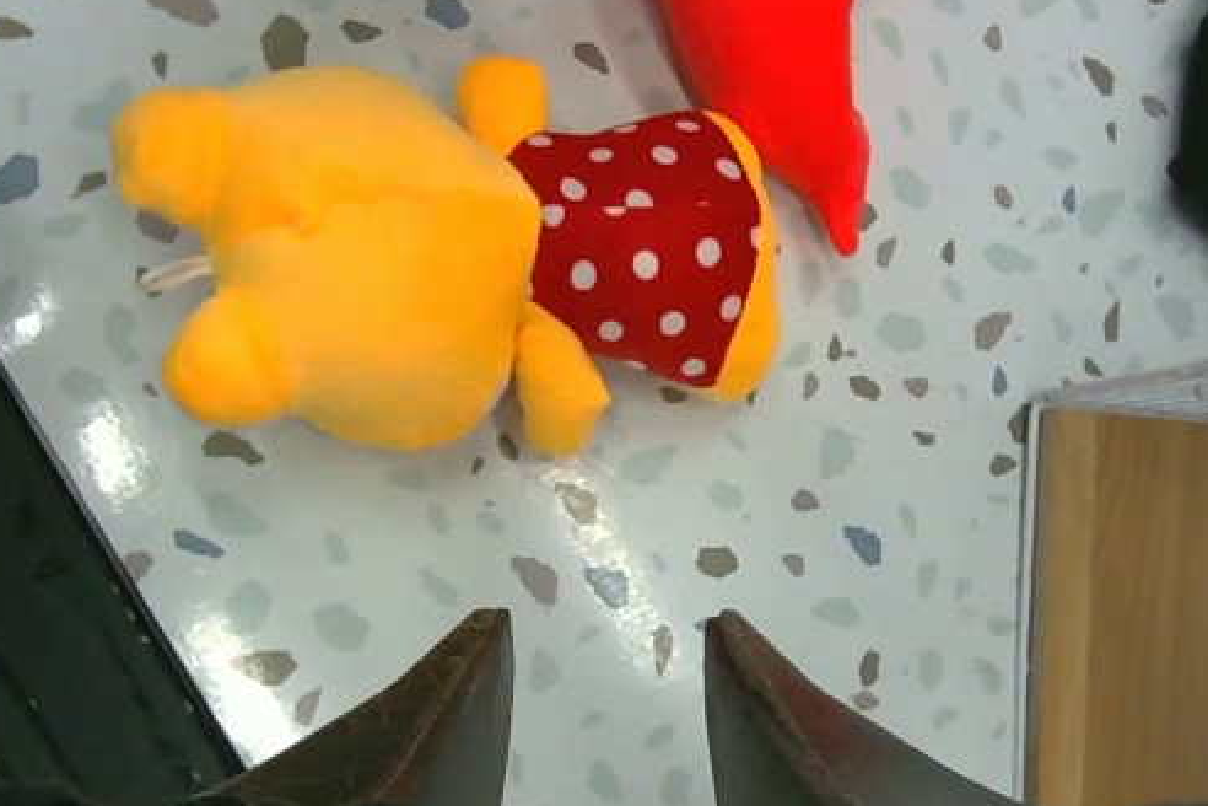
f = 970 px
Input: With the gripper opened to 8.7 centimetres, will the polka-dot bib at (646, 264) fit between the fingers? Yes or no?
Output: Yes.
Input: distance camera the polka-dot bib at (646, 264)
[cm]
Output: 28.6 centimetres.
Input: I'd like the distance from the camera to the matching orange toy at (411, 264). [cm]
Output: 25.5 centimetres.
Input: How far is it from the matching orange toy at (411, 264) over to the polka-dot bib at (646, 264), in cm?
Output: 7.1 centimetres.
